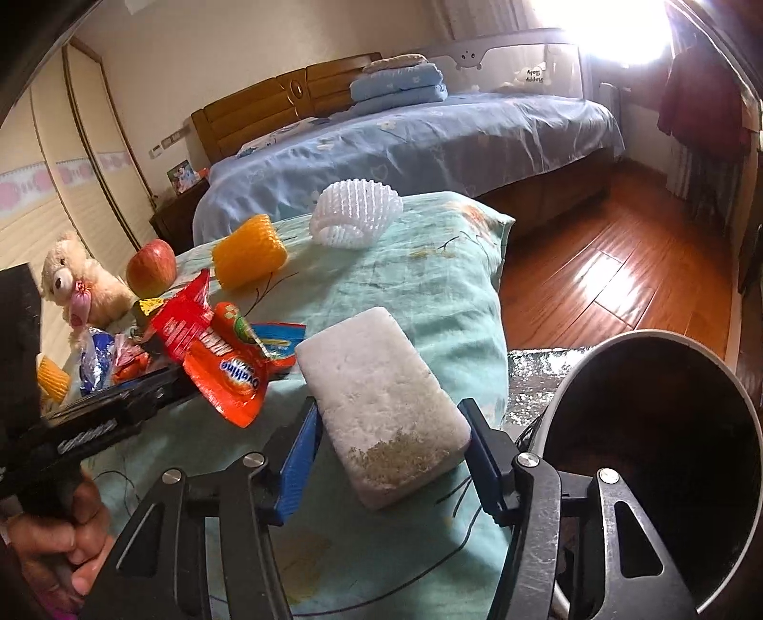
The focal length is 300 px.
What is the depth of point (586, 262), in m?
0.860
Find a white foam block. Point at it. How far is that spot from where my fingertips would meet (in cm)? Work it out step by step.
Where the fingertips would meet: pixel (390, 408), depth ≈ 12.9 cm
White foam block: pixel (396, 431), depth ≈ 9.5 cm
Forward = object depth - fingertip depth = 9.5 - 12.9 = -3.4 cm
Right of the fingertips ≈ 0.2 cm
Down from the fingertips ≈ -0.1 cm
Total distance = √(forward² + right² + down²) = √((-3.4)² + 0.2² + (-0.1)²) = 3.4 cm
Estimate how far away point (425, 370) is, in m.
0.111
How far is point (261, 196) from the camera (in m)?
0.468
